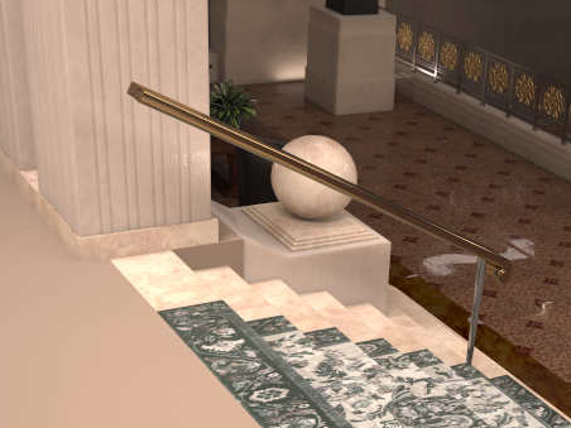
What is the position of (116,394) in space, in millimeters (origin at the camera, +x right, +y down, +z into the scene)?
(-684, 730, 4568)

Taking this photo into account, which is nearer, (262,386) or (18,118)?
(262,386)

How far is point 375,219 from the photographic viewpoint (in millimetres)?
9221

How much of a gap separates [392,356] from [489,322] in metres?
1.92

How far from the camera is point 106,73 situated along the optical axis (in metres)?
5.56

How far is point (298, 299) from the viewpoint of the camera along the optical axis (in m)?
6.08

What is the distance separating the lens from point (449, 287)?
8.01 metres

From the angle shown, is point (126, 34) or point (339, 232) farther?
point (339, 232)

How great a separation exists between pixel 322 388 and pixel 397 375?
75 centimetres

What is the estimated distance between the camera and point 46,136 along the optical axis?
6015 mm

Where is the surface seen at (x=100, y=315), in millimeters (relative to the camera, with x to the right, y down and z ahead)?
(-844, 467, 5240)

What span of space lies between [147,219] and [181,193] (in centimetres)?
22

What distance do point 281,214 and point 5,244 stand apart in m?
1.64

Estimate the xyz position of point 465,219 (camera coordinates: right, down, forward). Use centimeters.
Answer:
(149, 3, 930)

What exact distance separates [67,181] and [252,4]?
23.5 feet

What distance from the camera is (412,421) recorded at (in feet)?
16.1

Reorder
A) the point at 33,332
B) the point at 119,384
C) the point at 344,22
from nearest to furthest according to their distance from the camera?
1. the point at 119,384
2. the point at 33,332
3. the point at 344,22

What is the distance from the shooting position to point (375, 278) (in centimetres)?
666

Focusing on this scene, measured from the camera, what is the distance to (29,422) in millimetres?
4354

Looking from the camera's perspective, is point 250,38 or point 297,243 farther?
point 250,38

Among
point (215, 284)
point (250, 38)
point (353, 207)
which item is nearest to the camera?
point (215, 284)

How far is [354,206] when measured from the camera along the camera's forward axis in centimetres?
947

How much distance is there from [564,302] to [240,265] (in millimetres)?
2778
